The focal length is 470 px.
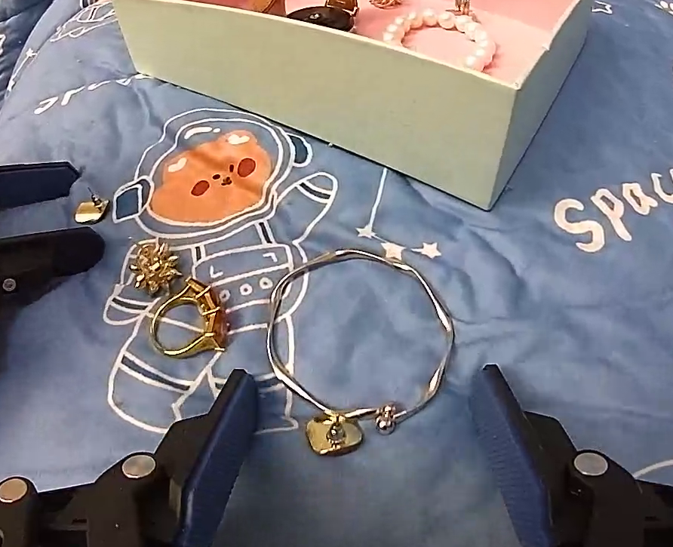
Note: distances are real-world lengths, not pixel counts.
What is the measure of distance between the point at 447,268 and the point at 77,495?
114 millimetres

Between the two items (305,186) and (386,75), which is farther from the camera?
(305,186)

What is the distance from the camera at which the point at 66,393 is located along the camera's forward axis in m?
0.12

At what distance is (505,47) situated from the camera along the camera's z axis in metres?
0.20

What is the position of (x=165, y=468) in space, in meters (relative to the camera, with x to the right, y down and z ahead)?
(-0.033, 0.037, 0.078)

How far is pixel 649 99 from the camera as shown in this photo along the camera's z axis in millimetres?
175

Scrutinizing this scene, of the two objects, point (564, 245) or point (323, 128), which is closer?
point (564, 245)

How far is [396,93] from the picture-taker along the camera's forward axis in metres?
0.13

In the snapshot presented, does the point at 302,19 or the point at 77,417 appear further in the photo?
the point at 302,19

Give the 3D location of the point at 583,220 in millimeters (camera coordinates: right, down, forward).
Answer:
(84, -18, 141)

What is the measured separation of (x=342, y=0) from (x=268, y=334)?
0.19 metres

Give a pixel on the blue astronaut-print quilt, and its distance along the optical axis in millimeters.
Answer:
[670, 275], 125 millimeters

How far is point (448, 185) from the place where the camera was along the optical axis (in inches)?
5.84

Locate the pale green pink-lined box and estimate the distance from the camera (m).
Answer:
[368, 109], 0.144 m

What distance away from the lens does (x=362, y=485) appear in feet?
0.34

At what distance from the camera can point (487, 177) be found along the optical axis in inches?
5.32

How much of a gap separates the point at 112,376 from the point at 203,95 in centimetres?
13.3

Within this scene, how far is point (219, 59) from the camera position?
0.17 metres

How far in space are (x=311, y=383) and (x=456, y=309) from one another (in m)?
0.05
